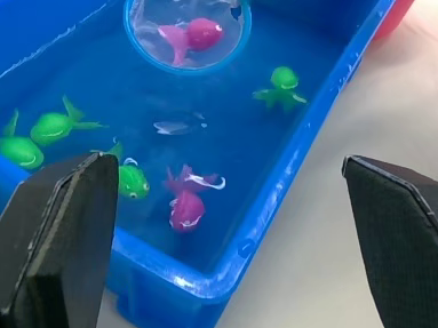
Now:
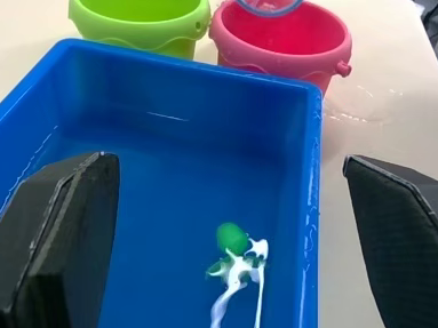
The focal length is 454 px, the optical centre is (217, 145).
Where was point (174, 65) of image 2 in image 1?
out of view
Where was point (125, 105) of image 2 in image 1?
out of view
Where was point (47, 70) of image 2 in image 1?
out of view
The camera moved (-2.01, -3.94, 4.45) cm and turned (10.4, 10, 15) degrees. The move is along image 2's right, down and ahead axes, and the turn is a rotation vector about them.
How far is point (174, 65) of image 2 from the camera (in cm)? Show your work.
Match in image 1: out of view, so can't triangulate
Depth ≈ 30.9 cm
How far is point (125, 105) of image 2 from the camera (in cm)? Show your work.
Match in image 1: out of view, so can't triangulate
Depth ≈ 33.5 cm
